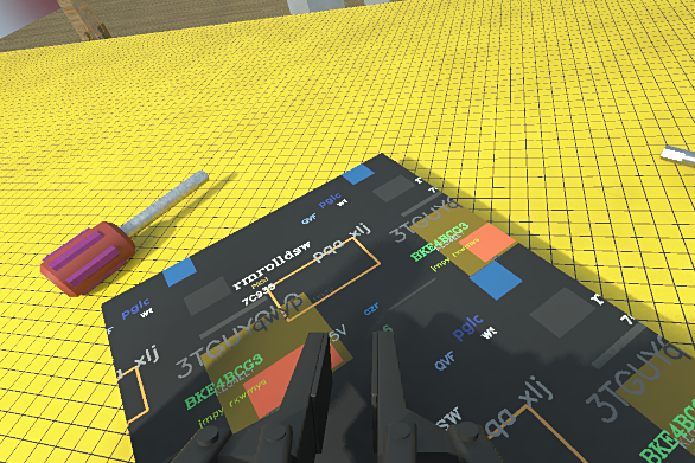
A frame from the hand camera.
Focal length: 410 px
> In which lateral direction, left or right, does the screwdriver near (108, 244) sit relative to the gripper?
left
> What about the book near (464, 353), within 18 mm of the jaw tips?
no
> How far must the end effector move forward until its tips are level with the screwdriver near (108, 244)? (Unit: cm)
approx. 10.0 cm
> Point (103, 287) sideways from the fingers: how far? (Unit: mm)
149 mm left
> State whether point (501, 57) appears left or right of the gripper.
right
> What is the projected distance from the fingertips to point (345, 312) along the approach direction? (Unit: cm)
approx. 3.5 cm
